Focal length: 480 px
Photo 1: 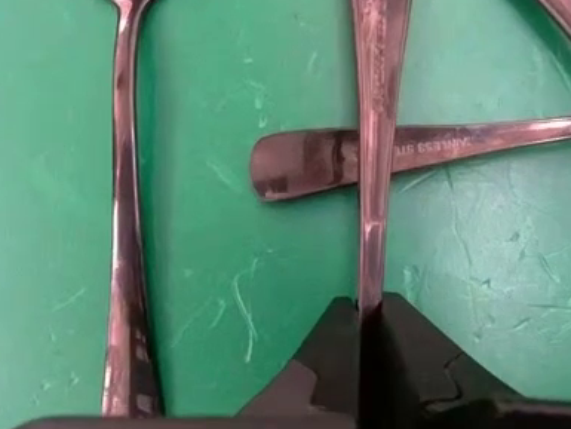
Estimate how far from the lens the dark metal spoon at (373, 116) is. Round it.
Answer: ~10 centimeters
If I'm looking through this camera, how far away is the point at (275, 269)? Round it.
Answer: ~11 centimeters
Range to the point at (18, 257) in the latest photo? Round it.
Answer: ~11 centimeters
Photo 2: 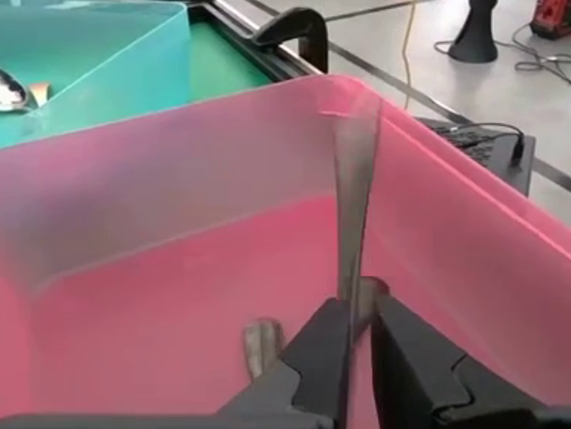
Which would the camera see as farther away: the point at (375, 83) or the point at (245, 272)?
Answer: the point at (375, 83)
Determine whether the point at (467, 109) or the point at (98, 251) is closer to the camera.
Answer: the point at (98, 251)
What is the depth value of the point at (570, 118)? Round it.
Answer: ~203 centimeters
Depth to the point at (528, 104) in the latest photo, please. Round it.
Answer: ~214 centimeters
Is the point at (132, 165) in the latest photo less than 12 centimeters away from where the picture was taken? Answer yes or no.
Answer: no
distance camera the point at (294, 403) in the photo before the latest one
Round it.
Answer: ~6 centimeters
